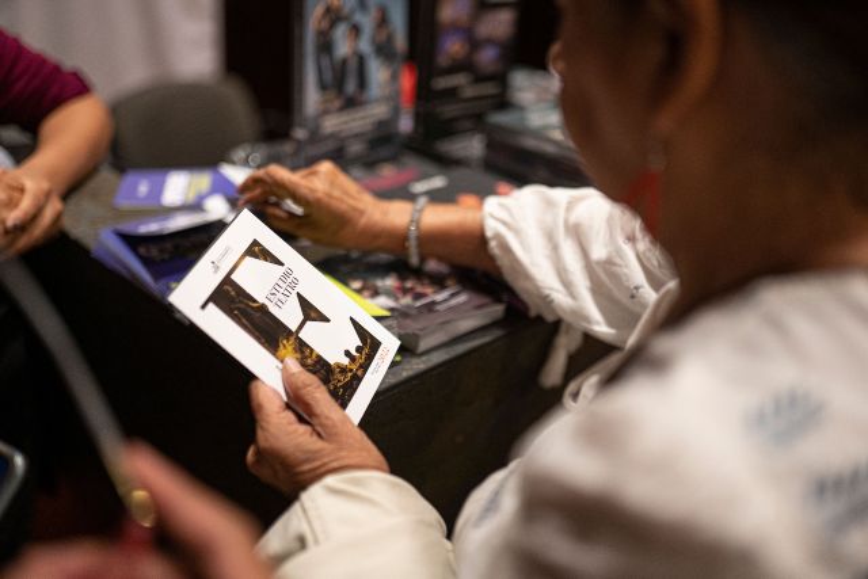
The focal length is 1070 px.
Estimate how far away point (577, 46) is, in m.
0.746
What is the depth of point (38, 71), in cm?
130.7
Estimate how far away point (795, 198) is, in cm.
70.2
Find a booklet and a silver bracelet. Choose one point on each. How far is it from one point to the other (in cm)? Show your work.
Booklet: at (285, 313), depth ≈ 96.6 cm
Silver bracelet: at (415, 232), depth ≈ 116.0 cm
Difference across the image ≈ 14.1 cm
Depth difference = 116.0 - 96.6 = 19.4 cm
Distance = √(difference across the image² + depth difference²) = √(14.1² + 19.4²) = 24.0 cm
